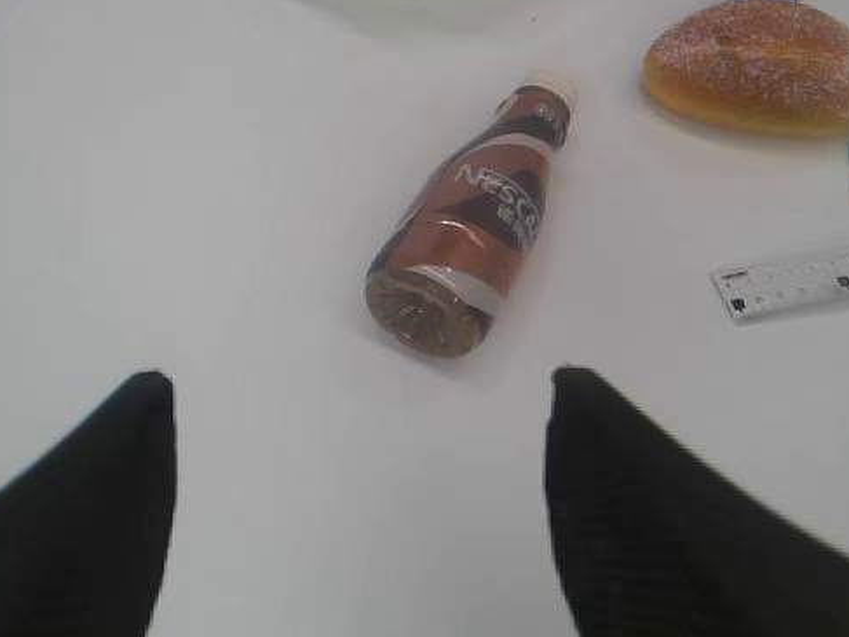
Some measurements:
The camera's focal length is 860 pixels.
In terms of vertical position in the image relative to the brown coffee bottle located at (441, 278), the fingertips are further down.
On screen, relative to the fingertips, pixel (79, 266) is higher.
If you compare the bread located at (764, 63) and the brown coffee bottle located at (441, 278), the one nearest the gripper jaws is the brown coffee bottle.
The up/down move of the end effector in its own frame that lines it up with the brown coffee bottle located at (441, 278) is 3.1 inches down.
